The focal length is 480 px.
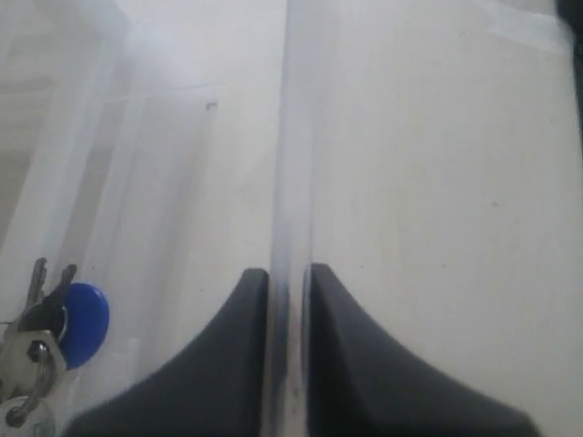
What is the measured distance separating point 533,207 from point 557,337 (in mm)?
58

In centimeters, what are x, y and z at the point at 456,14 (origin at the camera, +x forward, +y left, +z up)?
(27.4, -9.4, 11.6)

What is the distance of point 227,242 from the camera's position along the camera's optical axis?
0.884ft

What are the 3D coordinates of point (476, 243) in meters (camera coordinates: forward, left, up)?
(0.231, -0.087, -0.011)

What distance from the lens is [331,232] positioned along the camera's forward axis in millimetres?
254

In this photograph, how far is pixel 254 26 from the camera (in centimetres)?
31.6

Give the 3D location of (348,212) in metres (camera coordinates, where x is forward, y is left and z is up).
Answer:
(0.255, -0.030, 0.003)

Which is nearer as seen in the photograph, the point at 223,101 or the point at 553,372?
the point at 553,372

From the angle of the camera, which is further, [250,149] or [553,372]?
[250,149]

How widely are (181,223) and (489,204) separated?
166 millimetres

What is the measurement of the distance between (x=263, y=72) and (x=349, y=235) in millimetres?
122

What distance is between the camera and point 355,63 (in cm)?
28.4

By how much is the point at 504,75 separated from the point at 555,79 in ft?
0.078

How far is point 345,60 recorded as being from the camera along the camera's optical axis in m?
0.286

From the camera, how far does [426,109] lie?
0.855 feet

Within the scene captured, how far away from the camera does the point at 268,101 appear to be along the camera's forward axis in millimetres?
292

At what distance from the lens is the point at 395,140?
260mm

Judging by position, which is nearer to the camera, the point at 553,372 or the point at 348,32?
the point at 553,372

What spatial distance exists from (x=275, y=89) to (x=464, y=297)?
16.0 cm

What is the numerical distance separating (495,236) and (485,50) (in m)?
0.104

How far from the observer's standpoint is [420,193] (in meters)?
0.247
